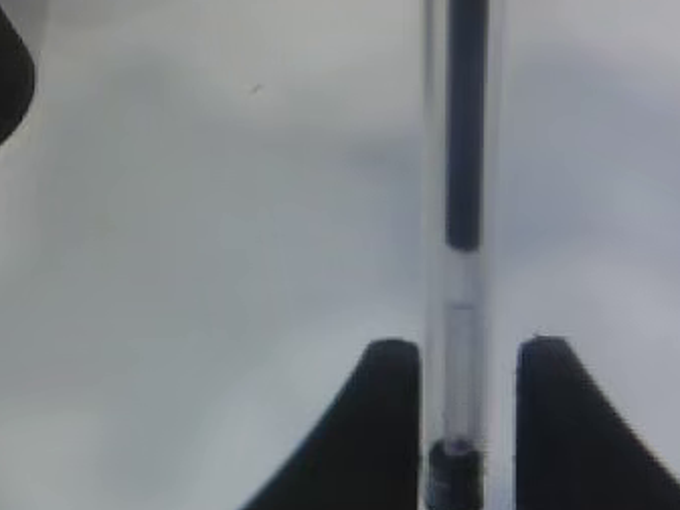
Find the depth of pixel (88,166).
A. 41.8 centimetres B. 28.0 centimetres
A.
Find the depth of pixel (387,318).
A. 21.8 centimetres B. 38.5 centimetres C. 12.3 centimetres D. 67.9 centimetres
B.
Find the depth of pixel (537,496).
A. 3.9 centimetres B. 10.2 centimetres C. 16.4 centimetres D. 6.3 centimetres
B.
Find the depth of pixel (276,173).
A. 41.1 centimetres B. 86.7 centimetres
A.
Find the depth of pixel (221,470).
A. 17.7 centimetres B. 36.8 centimetres
B.
